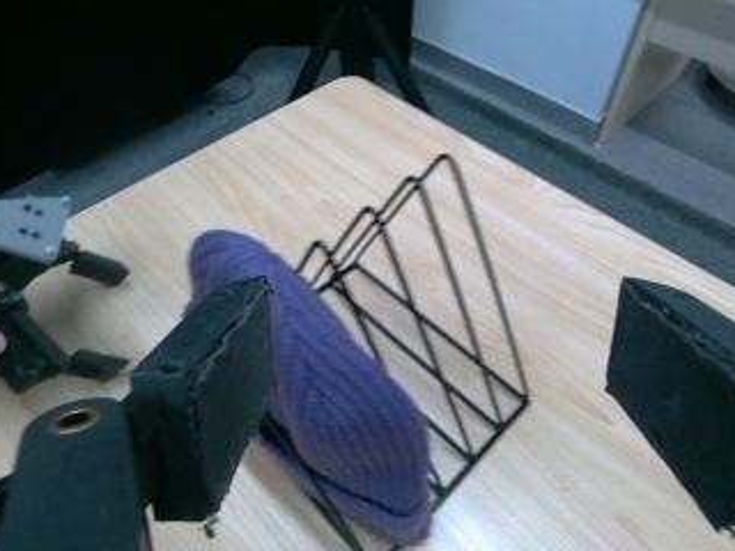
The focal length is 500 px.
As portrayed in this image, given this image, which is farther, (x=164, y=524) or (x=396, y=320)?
(x=396, y=320)

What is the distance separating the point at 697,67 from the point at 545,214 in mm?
1710

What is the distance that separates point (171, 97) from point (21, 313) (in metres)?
1.501

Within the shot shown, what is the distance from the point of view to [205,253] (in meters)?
0.244

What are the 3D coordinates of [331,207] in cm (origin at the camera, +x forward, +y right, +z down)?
(50.0, -3.4, -6.7)

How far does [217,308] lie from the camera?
8.7cm

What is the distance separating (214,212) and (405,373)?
257 millimetres

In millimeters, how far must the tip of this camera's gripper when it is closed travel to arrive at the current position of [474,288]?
329

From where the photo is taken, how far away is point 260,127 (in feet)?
1.923

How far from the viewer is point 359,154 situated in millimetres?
549

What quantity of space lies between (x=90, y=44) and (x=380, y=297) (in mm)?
1390

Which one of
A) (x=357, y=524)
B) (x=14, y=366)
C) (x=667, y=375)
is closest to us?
(x=667, y=375)

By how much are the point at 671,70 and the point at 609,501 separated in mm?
1693

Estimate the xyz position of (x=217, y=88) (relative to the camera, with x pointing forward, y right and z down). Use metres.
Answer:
(1.819, -0.535, -0.671)

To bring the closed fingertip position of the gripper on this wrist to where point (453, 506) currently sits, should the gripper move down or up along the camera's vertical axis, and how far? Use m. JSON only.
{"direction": "down", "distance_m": 0.145}

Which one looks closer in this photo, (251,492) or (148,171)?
(251,492)

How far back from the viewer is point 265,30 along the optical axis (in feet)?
5.821

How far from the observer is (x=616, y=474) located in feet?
1.079

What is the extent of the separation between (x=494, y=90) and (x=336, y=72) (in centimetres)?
59.4

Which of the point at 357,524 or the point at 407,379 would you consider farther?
the point at 407,379

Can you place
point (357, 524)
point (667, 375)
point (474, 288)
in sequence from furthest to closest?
point (474, 288), point (357, 524), point (667, 375)

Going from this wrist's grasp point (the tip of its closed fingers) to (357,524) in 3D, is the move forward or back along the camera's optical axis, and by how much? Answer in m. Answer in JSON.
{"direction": "forward", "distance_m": 0.186}

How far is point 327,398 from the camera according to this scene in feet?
0.714

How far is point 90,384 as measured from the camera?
39.2 centimetres

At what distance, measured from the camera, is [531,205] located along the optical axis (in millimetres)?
491

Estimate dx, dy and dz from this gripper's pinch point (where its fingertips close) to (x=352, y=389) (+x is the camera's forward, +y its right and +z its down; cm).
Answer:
(10.4, -2.2, 4.3)

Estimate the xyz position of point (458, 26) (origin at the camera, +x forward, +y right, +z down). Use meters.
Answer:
(1.590, 0.294, -0.805)
